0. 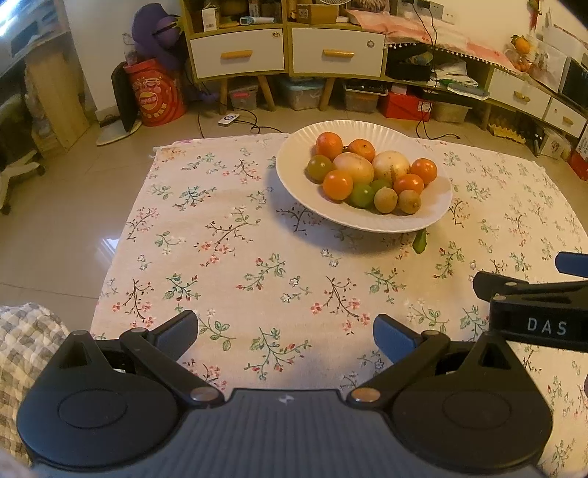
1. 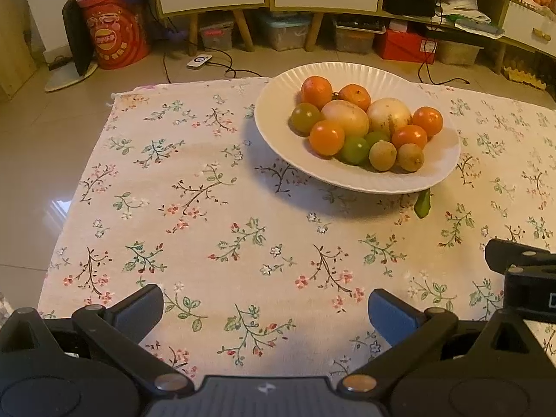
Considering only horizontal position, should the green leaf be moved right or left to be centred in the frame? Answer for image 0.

Left.

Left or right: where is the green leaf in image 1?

Right.

